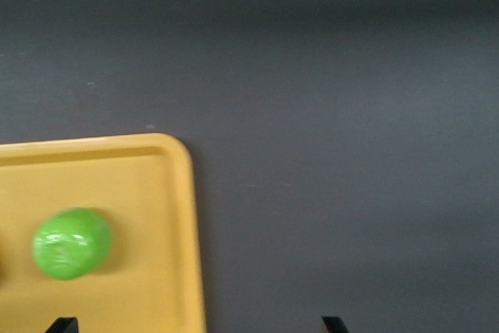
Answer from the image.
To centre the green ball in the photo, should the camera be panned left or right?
left
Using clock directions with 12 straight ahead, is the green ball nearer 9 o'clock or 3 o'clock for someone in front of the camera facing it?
3 o'clock
